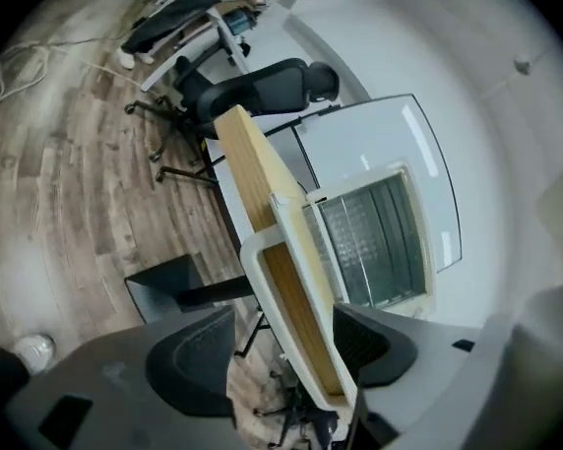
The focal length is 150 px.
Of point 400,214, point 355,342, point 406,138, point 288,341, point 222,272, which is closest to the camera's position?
point 355,342

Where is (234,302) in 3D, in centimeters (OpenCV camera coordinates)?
(-33.4, 55.0, 95.1)

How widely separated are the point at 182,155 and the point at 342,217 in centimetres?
117.8

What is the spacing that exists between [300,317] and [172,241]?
0.826 meters

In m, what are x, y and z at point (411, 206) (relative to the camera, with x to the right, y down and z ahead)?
(0.292, -0.046, 0.270)

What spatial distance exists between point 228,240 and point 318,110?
1.113m

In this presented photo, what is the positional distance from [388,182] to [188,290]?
82.4 centimetres

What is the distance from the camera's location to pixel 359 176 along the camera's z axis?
284 mm

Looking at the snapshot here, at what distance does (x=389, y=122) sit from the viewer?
664 mm

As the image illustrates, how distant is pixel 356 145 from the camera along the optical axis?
2.381 ft

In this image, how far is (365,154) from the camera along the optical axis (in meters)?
0.721

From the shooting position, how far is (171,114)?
72.7cm

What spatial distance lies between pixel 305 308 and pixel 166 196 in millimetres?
955

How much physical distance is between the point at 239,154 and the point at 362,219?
486 mm

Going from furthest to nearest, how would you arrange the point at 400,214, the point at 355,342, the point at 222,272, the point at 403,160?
the point at 222,272, the point at 400,214, the point at 403,160, the point at 355,342

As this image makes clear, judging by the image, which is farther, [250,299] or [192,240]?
[250,299]

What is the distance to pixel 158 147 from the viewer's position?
2.444 ft

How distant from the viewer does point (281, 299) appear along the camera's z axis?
128 mm

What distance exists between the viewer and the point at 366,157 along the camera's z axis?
722 mm

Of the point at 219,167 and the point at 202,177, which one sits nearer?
the point at 202,177

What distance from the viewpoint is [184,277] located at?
0.655 m

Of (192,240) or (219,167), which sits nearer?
(192,240)

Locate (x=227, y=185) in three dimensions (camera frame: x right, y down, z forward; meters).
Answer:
(-0.445, -0.330, 1.185)
